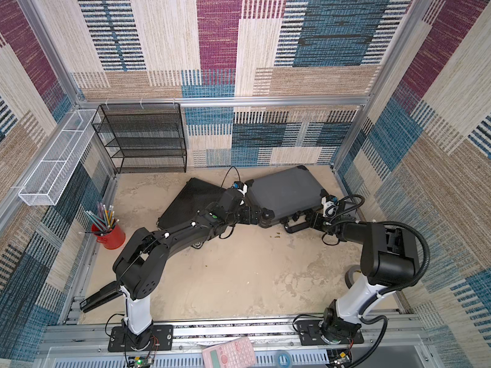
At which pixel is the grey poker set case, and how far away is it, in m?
(288, 193), 0.992 m
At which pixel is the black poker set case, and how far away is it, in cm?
(185, 202), 105.0 cm
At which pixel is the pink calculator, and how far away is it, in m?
(238, 353), 0.710 m
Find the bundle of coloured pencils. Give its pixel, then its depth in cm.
(108, 222), 90.4 cm
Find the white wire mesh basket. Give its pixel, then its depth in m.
(48, 181), 0.726 m
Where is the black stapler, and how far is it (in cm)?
(100, 298), 79.7 cm
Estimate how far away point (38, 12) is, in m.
0.73
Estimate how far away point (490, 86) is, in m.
0.55
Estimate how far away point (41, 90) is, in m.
0.77
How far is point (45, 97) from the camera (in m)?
0.79
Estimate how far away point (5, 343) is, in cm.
62.3
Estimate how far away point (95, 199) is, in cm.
110.7
